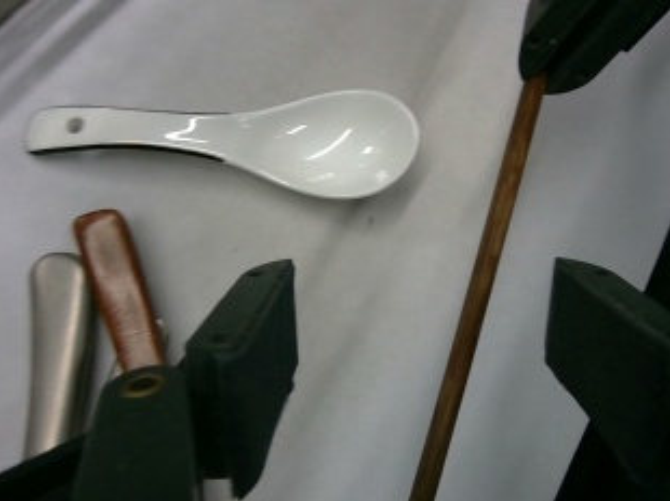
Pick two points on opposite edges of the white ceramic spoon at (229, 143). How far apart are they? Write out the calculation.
Physical span ~ 13.3 cm
Opposite edges: (27, 143), (418, 143)
Span in the image = 418 - 27 = 391 px
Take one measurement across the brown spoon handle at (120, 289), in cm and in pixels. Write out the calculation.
Physical span ~ 1.4 cm
Opposite edges: (97, 297), (144, 282)
Span in the image = sqrt((144 - 97)**2 + (297 - 282)**2) = 49 px
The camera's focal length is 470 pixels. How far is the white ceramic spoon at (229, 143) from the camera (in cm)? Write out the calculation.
Distance from the camera = focal length * physical span / span in the image = 470 * 13.3 / 391 = 16.0 cm
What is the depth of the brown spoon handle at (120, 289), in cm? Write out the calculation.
Distance from the camera = focal length * physical span / span in the image = 470 * 1.4 / 49 = 13.4 cm
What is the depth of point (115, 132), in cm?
15.6
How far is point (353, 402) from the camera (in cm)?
16.1
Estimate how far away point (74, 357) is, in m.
0.144
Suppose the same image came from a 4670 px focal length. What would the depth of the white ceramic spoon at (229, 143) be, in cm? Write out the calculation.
Distance from the camera = focal length * physical span / span in the image = 4670 * 13.3 / 391 = 158.9 cm
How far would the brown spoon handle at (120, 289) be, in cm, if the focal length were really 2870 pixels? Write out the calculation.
Distance from the camera = focal length * physical span / span in the image = 2870 * 1.4 / 49 = 82.0 cm
